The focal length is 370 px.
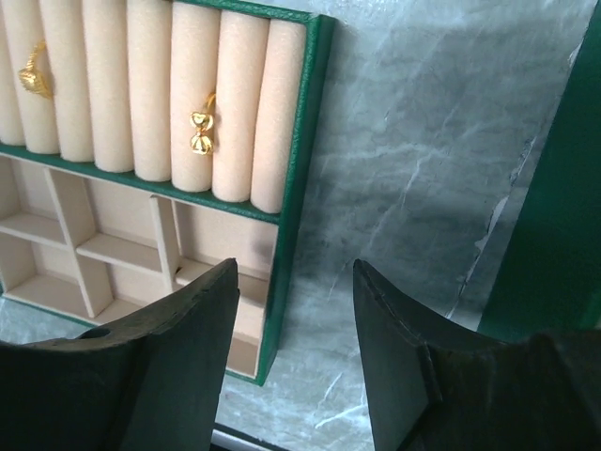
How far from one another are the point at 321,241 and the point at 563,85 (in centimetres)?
10.0

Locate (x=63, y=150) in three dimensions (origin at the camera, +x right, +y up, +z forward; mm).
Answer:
(-97, 29, 145)

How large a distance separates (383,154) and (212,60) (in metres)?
0.07

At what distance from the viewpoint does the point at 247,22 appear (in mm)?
110

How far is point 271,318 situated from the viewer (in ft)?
0.52

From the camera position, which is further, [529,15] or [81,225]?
[81,225]

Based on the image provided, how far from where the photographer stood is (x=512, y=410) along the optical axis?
3.9cm

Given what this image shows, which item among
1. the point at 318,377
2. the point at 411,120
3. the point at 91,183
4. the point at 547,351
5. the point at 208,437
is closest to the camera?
the point at 547,351

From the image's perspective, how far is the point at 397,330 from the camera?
3.10 inches

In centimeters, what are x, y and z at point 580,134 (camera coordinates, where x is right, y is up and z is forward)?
(7.5, 2.4, 10.1)

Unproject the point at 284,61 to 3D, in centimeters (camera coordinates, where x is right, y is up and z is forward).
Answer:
(-0.7, 4.9, 11.2)

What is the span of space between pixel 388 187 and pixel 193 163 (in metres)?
0.07

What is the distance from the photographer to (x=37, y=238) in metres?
0.17

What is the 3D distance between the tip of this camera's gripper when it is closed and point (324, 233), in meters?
0.02

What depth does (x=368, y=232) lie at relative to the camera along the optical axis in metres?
0.15

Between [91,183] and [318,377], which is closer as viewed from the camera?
[91,183]

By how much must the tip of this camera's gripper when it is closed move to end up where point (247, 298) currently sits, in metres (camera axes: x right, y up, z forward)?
(-0.021, -0.014, 0.011)

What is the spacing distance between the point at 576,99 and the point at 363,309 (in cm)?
8.9

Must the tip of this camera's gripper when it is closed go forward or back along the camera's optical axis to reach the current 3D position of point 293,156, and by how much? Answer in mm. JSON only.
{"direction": "back", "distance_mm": 27}

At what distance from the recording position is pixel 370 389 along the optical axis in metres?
0.11

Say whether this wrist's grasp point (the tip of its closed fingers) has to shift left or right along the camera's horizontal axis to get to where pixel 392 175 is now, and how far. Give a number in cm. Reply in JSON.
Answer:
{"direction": "right", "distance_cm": 3.7}

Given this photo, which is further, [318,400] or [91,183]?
[318,400]

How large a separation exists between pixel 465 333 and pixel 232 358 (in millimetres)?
130

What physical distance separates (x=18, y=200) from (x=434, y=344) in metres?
0.21

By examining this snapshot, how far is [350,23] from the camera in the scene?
121mm

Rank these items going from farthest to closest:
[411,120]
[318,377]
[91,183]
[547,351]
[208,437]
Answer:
1. [318,377]
2. [91,183]
3. [411,120]
4. [208,437]
5. [547,351]

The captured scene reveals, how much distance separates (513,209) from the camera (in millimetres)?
133
